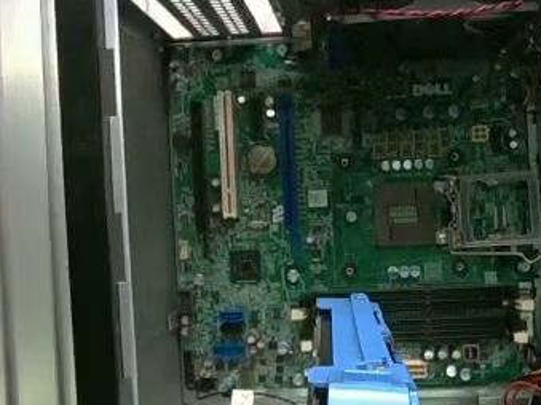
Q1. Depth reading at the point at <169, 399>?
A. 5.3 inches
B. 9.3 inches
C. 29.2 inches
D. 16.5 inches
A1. D

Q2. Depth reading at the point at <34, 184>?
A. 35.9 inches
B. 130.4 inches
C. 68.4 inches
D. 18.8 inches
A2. D

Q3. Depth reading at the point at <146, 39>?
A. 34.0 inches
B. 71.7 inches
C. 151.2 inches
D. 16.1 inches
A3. D

